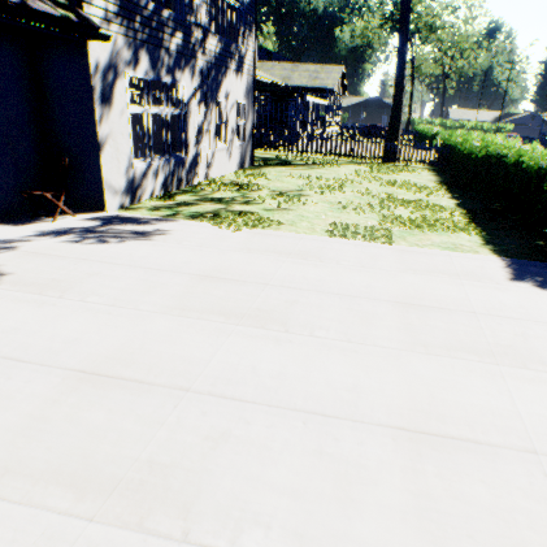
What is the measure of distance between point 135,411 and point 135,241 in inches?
183

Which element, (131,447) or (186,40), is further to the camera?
(186,40)

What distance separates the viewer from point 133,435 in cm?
311

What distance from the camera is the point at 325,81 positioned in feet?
123

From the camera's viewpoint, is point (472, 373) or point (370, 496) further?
point (472, 373)

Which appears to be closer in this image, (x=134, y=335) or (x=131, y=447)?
(x=131, y=447)

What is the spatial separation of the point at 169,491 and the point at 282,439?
33.4 inches

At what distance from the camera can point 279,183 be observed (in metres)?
14.3

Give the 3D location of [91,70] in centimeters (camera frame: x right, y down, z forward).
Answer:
(-342, -385, 837)

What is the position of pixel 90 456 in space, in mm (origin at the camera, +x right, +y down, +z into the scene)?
(-1233, 1253, 2927)

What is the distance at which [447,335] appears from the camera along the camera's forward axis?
4632mm

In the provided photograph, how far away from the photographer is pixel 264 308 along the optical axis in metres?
5.16

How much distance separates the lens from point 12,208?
28.2ft

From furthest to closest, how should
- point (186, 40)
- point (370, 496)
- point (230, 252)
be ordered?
point (186, 40) > point (230, 252) > point (370, 496)

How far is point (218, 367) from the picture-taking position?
3.96 metres

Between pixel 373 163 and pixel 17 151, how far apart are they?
668 inches

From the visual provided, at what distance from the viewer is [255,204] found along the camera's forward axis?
1095 cm

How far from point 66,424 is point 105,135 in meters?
7.25

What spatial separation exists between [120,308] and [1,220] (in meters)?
4.90

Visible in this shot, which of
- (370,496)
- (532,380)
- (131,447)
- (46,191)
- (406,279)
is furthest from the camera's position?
(46,191)

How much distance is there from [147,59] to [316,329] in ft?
27.7

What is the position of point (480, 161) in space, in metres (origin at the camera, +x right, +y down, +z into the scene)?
(7.24, -3.88, 13.99)

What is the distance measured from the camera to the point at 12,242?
7170mm
